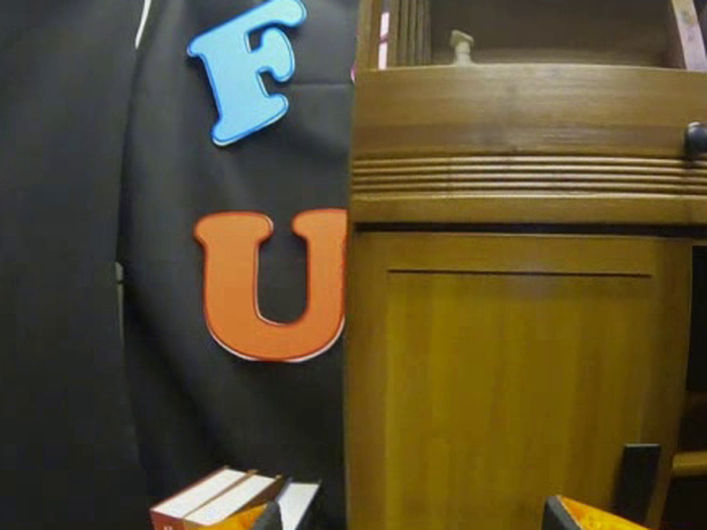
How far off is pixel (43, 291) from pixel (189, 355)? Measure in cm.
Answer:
30.7
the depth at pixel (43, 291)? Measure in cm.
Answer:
72.8
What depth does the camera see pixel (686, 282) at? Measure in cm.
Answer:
33.2
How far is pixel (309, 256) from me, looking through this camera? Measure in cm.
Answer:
88.1
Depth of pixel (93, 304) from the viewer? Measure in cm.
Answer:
81.1
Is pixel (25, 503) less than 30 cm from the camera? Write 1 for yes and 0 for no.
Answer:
0
